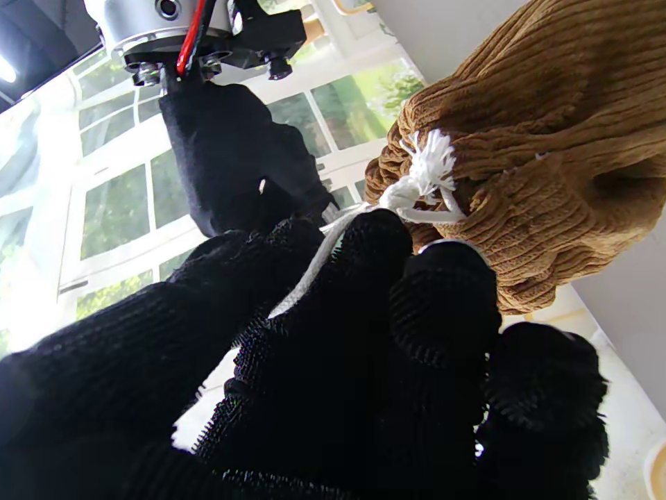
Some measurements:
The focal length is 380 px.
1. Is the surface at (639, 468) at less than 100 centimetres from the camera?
Yes
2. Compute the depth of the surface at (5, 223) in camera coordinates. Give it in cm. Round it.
86 centimetres or so.
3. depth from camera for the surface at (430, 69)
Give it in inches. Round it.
Roughly 27 inches.
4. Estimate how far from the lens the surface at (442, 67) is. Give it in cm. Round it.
About 62 centimetres.
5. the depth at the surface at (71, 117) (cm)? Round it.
Estimated at 98 centimetres.
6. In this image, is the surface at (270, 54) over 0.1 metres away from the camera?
Yes
